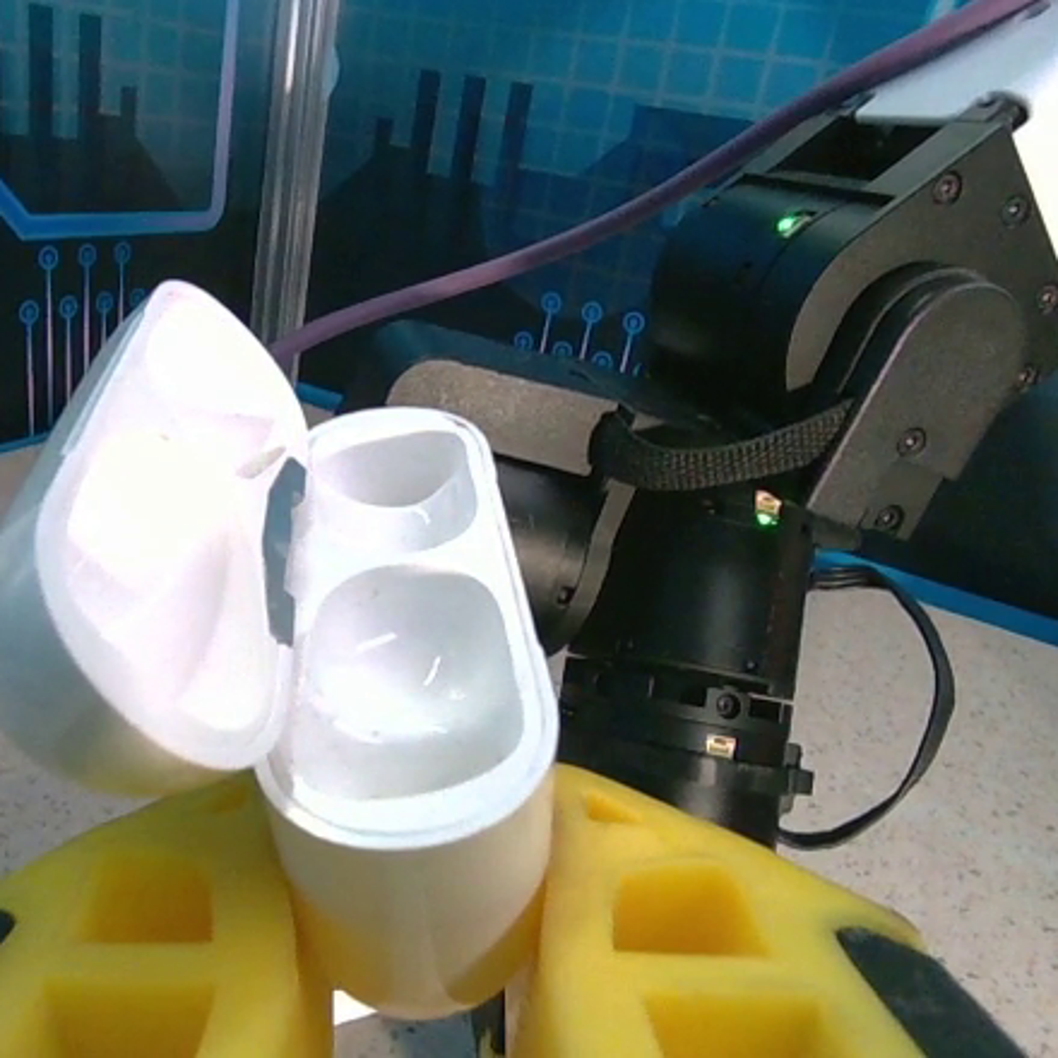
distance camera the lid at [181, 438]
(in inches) 3.0 in, roughly.
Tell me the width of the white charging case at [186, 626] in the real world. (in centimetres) I'd estimate 4.3 cm.
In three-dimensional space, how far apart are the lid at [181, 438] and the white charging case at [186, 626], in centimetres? Roughly 2.1 cm in a straight line.
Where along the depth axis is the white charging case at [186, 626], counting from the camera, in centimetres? 6.1 cm from the camera.
